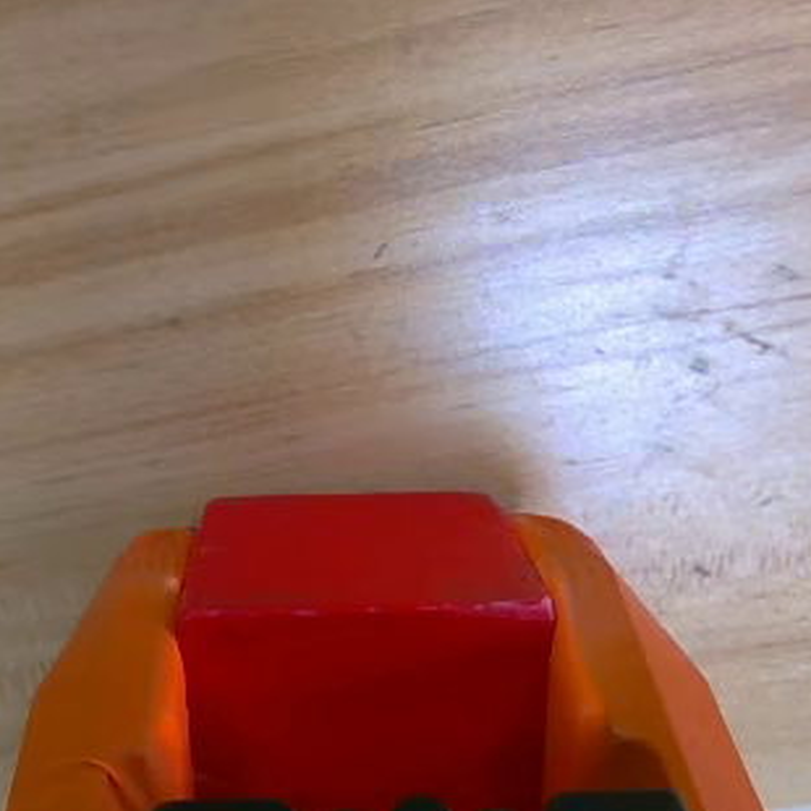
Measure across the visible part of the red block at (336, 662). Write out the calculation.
Real span ≈ 3.8 cm
Edges: (185, 667), (548, 656)
Span in pixels = sqrt((548 - 185)^2 + (667 - 656)^2) = 363 px
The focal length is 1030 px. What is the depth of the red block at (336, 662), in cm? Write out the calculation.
Depth = focal length * real span / span in pixels = 1030 * 3.8 / 363 = 10.8 cm
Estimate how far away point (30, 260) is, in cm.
14.1
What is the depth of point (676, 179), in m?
0.134
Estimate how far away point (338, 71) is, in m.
0.131
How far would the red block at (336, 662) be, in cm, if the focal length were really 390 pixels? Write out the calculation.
Depth = focal length * real span / span in pixels = 390 * 3.8 / 363 = 4.1 cm
